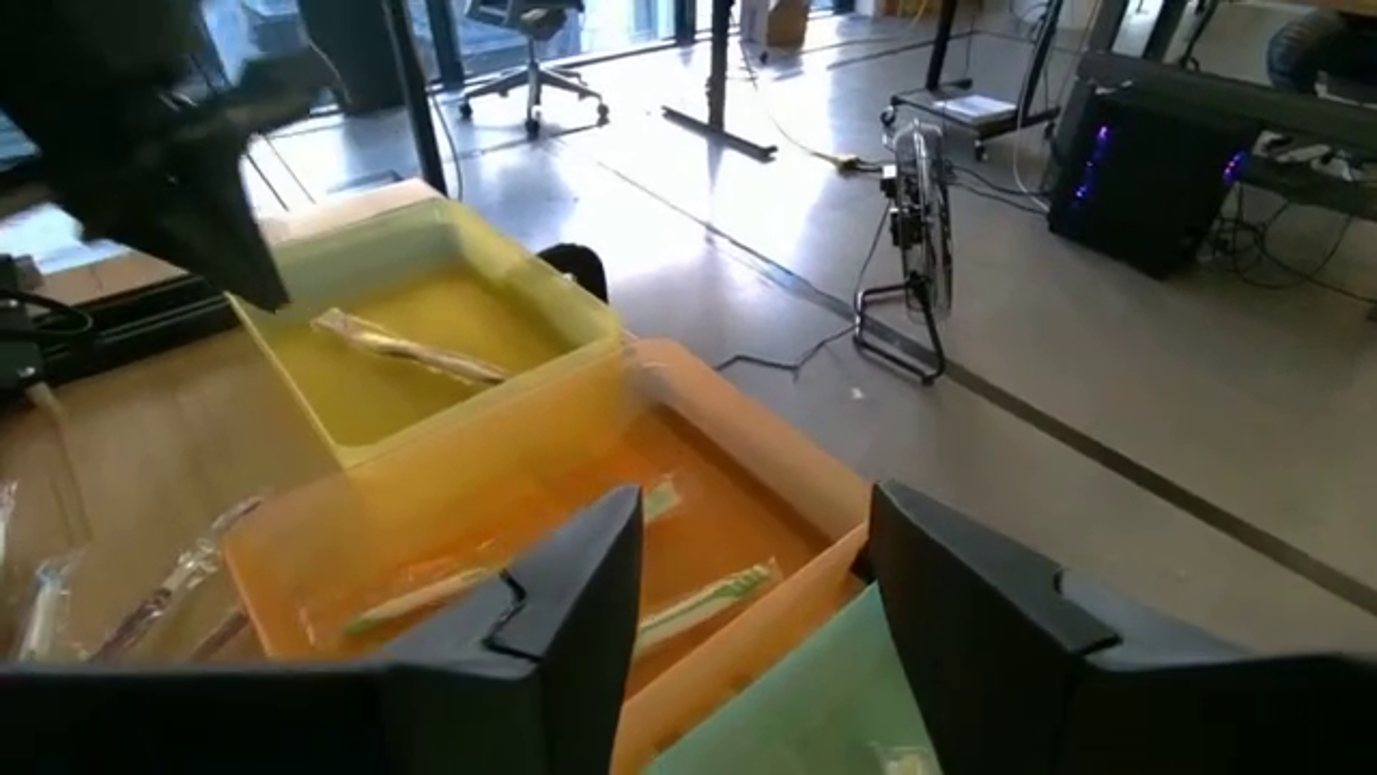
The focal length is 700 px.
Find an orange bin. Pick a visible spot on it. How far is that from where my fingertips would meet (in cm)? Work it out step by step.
Where the fingertips would meet: at (770, 504), depth: about 10.9 cm
Orange bin: at (427, 515), depth: about 38.3 cm
Forward = object depth - fingertip depth = 38.3 - 10.9 = 27.4 cm
Right of the fingertips: about -16.3 cm
Down from the fingertips: about 5.3 cm
Total distance = sqrt(forward^2 + right^2 + down^2) = sqrt(27.4^2 + (-16.3)^2 + 5.3^2) = 32.3 cm
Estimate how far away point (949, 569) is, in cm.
7.9
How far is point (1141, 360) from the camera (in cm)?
201.2
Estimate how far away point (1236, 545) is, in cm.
148.5
